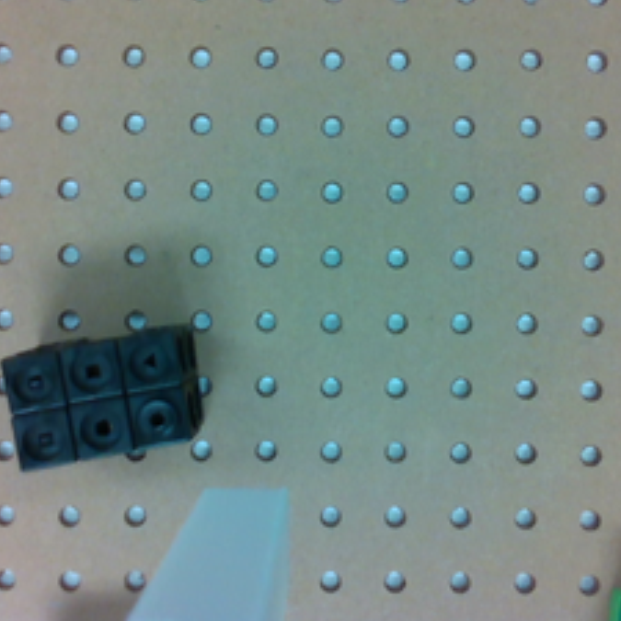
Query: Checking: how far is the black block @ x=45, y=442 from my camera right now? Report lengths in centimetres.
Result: 29 cm
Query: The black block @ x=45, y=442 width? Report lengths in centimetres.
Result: 2 cm
